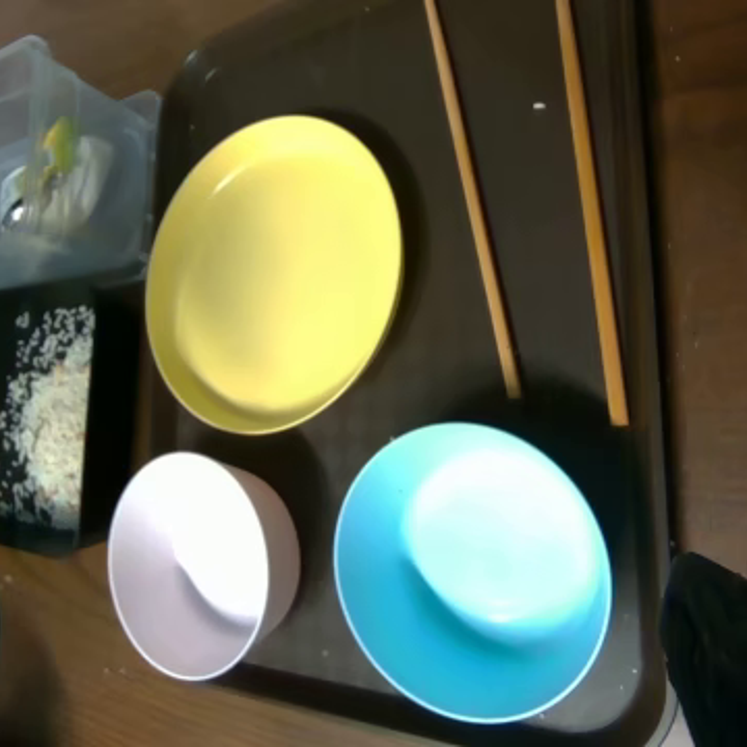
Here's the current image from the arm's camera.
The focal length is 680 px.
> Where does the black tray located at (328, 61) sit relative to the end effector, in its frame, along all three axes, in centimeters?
0.5 to the right, then 7.3 up, then 36.7 forward
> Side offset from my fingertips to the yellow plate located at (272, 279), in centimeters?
2.8 to the left
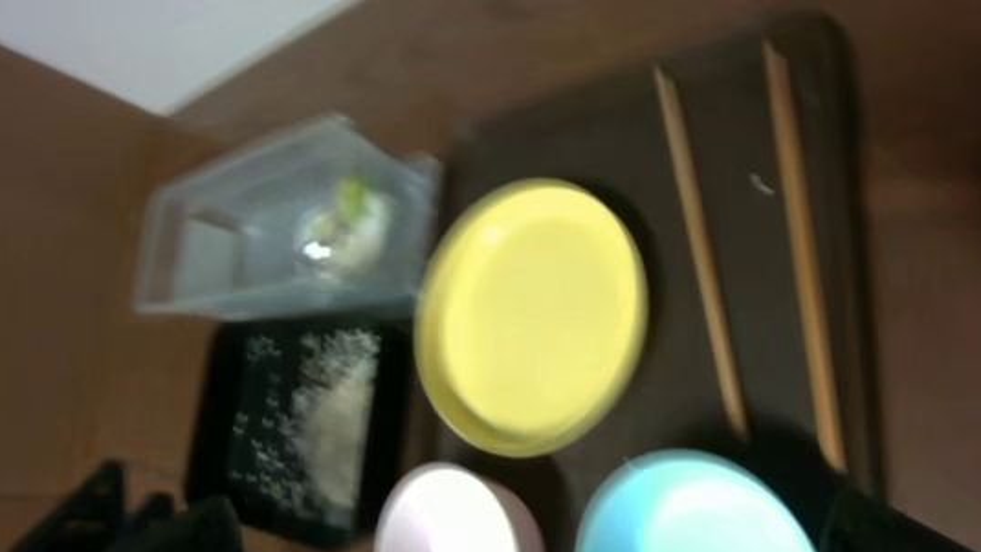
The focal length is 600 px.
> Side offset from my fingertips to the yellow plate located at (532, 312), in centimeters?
0.6 to the right
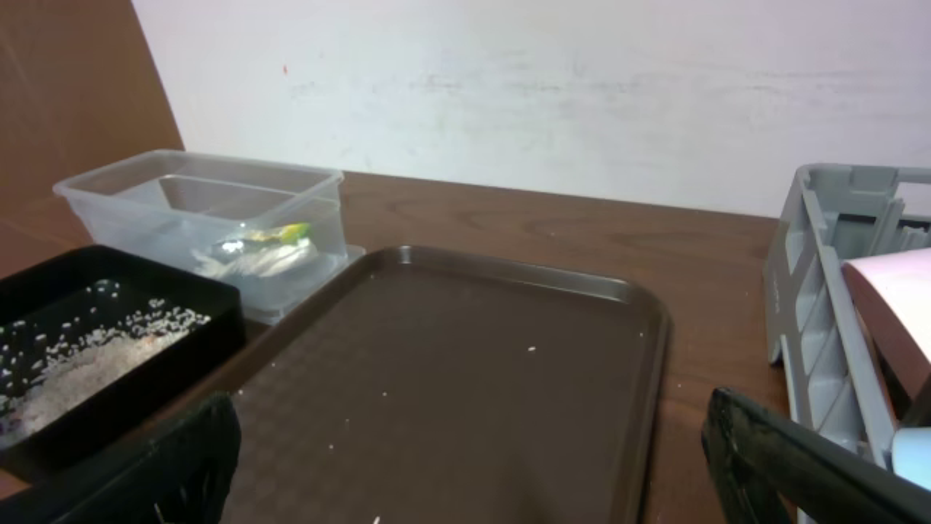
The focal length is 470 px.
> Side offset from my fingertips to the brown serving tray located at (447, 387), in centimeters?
1.1 to the left
